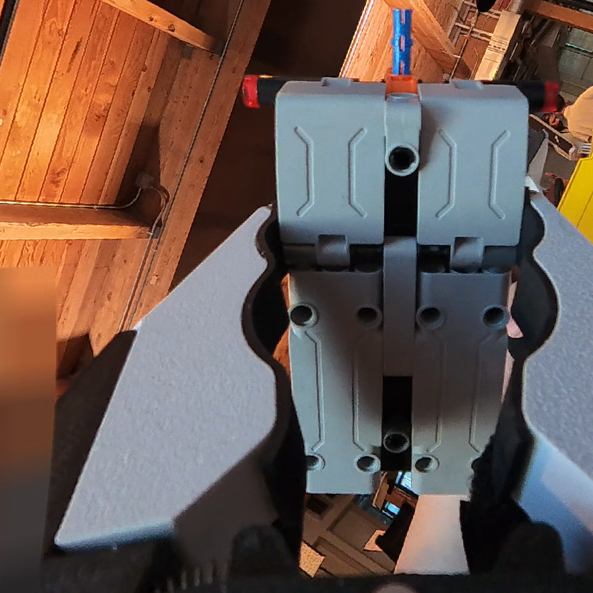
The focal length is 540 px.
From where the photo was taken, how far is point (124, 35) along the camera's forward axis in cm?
318.6

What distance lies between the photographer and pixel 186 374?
88 mm

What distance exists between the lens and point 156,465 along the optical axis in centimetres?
7.6

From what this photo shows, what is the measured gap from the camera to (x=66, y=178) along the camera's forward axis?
3.396 m

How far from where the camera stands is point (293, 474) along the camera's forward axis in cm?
8.1

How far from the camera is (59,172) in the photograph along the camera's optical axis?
3.337m

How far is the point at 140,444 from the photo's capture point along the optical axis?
0.259ft

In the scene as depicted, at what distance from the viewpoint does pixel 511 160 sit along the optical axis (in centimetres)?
11.2

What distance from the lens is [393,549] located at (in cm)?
245.1

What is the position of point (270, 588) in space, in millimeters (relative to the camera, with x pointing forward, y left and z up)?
(57, 2, -28)
